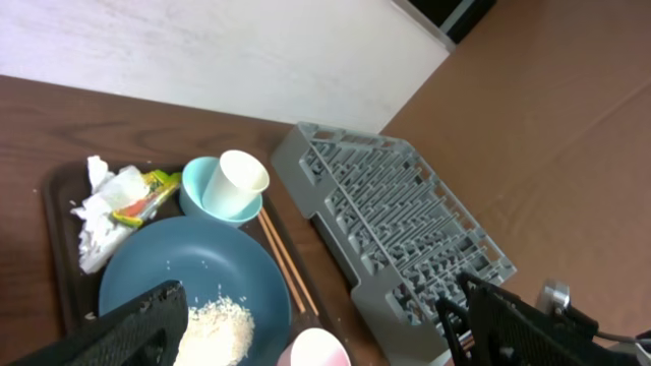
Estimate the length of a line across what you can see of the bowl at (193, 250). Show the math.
Real span ≈ 20.0 cm
Opposite edges: (117, 252), (290, 316)
Span in the image = √((290 − 117)² + (316 − 252)²) = 184 px
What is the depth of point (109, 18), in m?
0.450
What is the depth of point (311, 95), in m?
0.801
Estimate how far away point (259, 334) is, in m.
0.394
